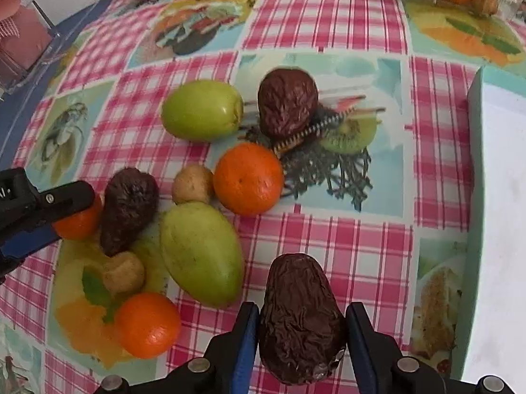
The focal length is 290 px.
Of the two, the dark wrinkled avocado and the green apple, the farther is the green apple.
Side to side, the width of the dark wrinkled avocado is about 31 millimetres.
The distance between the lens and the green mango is 119 millimetres.
